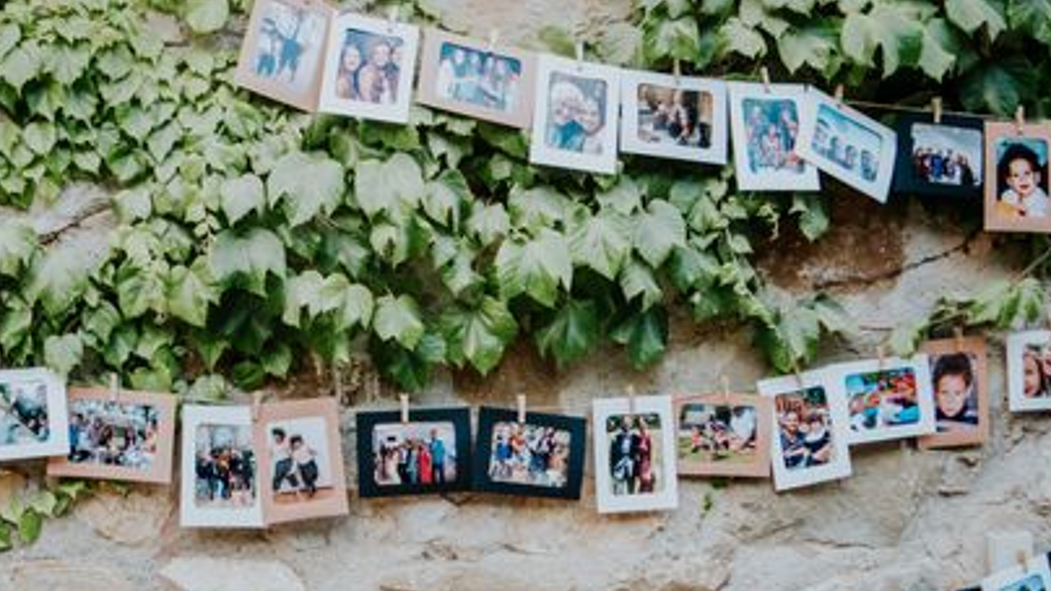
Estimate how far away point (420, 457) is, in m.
1.974
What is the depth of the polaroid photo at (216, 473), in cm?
191.4
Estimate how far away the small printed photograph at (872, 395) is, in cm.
211.3
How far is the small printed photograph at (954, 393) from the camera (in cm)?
214.3
